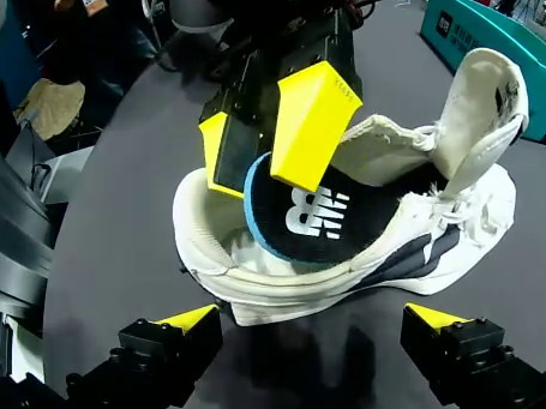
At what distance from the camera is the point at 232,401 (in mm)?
153

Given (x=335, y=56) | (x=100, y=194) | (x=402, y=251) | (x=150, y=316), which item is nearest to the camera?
(x=335, y=56)

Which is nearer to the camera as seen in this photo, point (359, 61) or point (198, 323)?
point (198, 323)

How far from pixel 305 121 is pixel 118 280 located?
239 mm

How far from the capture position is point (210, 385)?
161 mm

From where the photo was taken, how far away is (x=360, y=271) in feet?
0.372

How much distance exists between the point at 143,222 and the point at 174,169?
0.069 metres

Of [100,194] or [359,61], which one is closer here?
[100,194]

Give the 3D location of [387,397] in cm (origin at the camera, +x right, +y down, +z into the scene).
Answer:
(8.1, 14.9, 13.8)

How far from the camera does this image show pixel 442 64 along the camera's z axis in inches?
14.09

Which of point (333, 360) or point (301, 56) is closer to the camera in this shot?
point (301, 56)

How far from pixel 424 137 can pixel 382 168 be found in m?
0.038

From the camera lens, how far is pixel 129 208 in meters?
0.257

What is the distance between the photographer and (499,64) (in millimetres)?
72

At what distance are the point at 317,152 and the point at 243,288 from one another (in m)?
0.075

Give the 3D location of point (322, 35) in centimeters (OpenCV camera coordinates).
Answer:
(1.7, -6.9, 8.6)

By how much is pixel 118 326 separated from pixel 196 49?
19.79 inches

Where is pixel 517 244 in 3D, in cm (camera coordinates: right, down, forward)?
(26.1, 4.0, 17.6)

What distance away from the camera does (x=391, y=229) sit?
0.339ft

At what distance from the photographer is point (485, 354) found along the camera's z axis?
0.048 m

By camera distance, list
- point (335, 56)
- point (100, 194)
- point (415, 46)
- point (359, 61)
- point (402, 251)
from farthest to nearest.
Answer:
point (415, 46) → point (359, 61) → point (100, 194) → point (402, 251) → point (335, 56)

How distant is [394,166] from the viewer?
0.157m

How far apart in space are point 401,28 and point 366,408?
717 millimetres
